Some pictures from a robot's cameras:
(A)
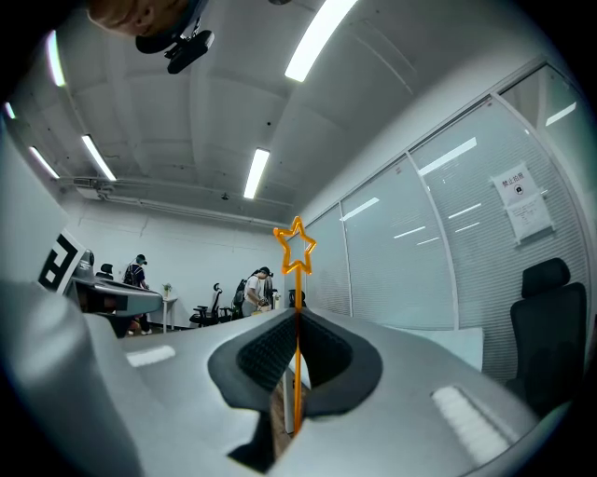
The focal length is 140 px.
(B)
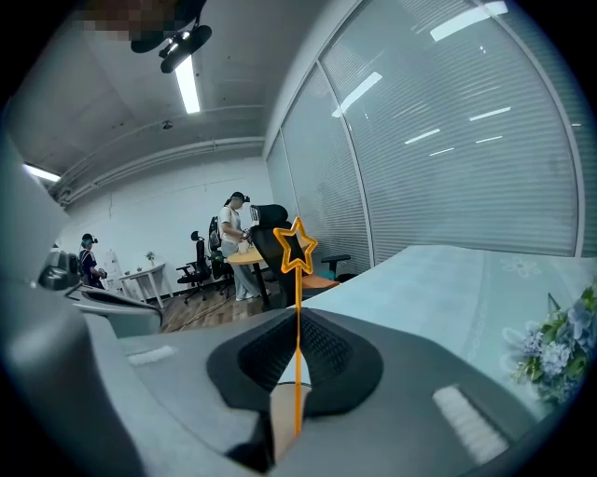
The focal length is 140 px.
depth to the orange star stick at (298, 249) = 3.7 ft
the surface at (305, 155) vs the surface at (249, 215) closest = the surface at (305, 155)
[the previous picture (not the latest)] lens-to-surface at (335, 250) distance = 6.7 ft
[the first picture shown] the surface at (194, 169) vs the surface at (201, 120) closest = the surface at (201, 120)
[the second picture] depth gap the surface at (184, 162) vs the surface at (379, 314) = 7.0 ft
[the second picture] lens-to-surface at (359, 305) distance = 1.1 ft
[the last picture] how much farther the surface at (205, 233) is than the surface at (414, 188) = 6.8 ft
